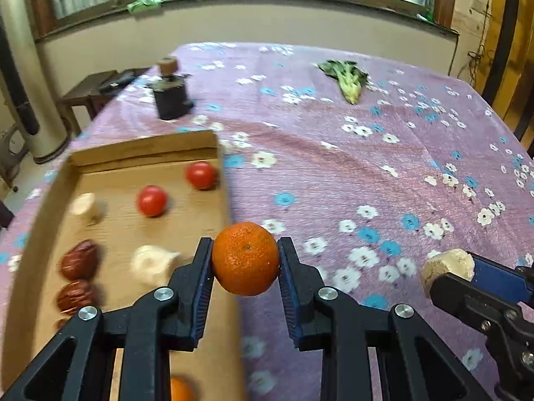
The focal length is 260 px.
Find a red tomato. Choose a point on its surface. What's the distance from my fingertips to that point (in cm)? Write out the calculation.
Where the fingertips would meet: pixel (244, 245), depth ≈ 13.1 cm
Red tomato: pixel (152, 199), depth ≈ 23.9 cm
Ahead = object depth − fingertip depth = 23.9 − 13.1 = 10.8 cm
Right of the fingertips ≈ -9.0 cm
Down from the fingertips ≈ -1.4 cm
Total distance = √(ahead² + right² + down²) = √(10.8² + (-9.0)² + (-1.4)²) = 14.1 cm
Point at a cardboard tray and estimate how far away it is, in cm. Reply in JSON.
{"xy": [115, 171], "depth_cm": 30.4}
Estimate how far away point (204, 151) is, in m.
0.307
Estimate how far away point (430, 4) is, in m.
0.878
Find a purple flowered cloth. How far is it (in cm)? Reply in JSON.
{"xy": [407, 174], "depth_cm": 27.6}
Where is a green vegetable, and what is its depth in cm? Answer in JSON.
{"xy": [351, 78], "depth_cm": 43.7}
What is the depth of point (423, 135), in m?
0.346
